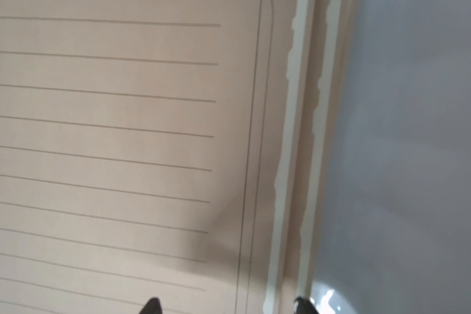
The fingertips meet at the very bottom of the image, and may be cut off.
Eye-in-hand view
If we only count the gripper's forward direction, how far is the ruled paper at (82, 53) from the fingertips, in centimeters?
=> ~4.0 centimeters.
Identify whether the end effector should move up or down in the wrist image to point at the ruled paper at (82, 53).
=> Up.
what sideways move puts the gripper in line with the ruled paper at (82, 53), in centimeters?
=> 5.4 centimeters left.
